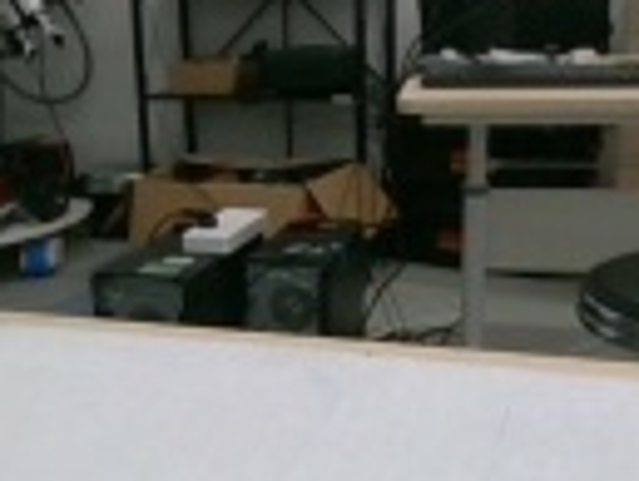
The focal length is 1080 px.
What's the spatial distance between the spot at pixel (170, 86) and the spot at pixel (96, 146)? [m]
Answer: approx. 0.46 m
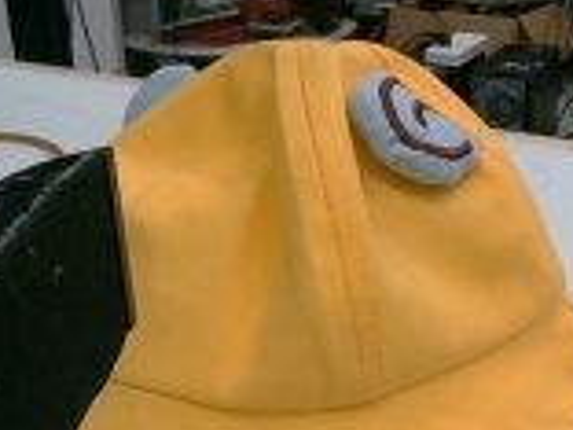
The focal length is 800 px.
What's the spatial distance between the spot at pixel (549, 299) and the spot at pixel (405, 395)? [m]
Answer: approx. 0.06 m
